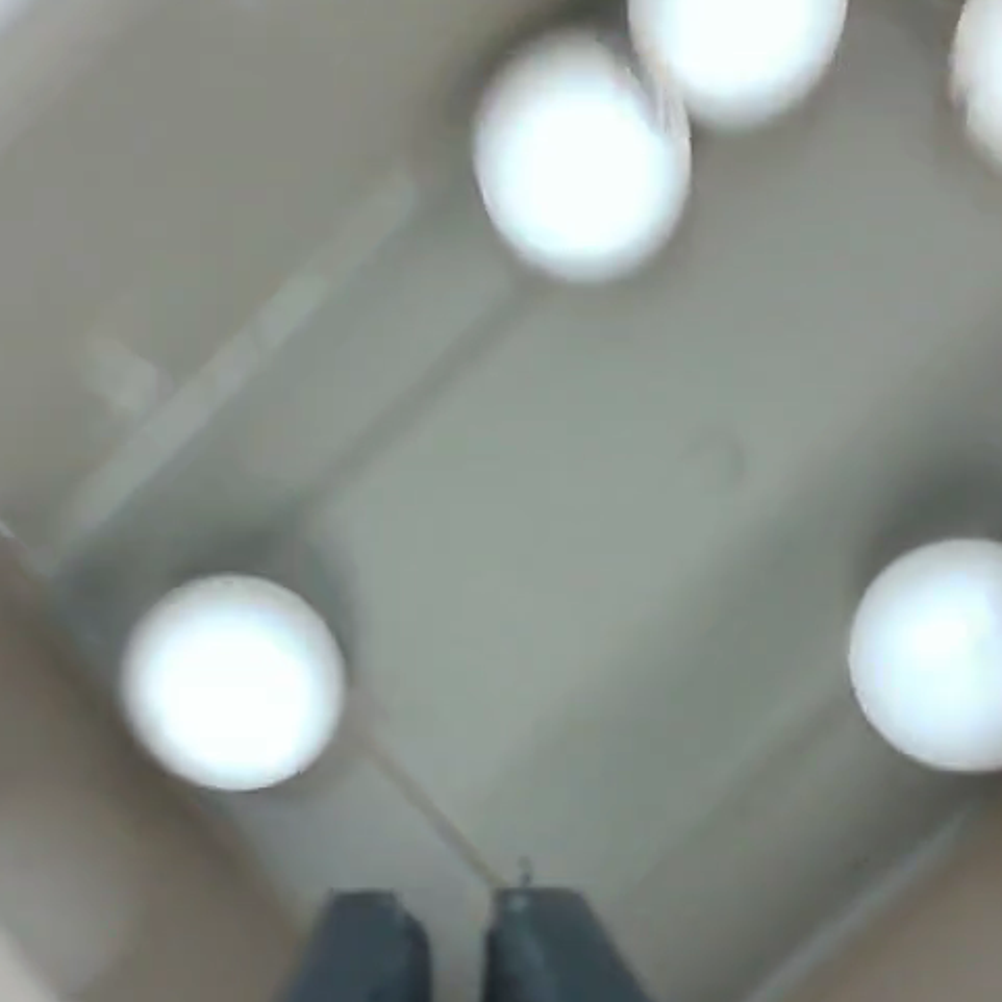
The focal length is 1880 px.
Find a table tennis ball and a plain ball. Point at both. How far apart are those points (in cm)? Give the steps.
Table tennis ball: at (228, 659), depth ≈ 30.9 cm
Plain ball: at (969, 655), depth ≈ 29.2 cm
Offset across the image ≈ 11.7 cm
Depth offset = 30.9 - 29.2 = 1.7 cm
Total distance = √(offset across the image² + depth offset²) = √(11.7² + 1.7²) = 11.8 cm
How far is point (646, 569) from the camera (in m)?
0.32
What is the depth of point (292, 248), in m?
0.33
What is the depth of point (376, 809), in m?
0.33
